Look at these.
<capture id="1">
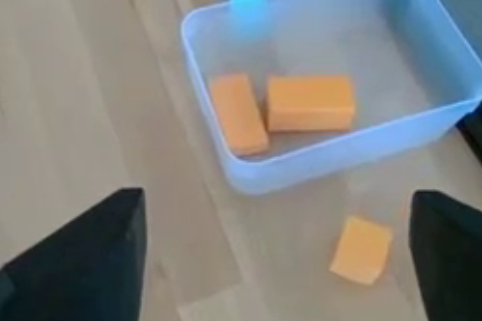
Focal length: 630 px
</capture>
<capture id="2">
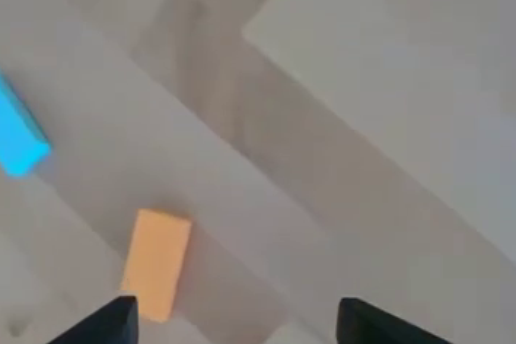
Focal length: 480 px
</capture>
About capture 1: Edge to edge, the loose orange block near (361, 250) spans 1.3 in.
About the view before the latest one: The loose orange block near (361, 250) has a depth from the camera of 15.7 in.
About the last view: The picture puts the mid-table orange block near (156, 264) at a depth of 10.8 in.
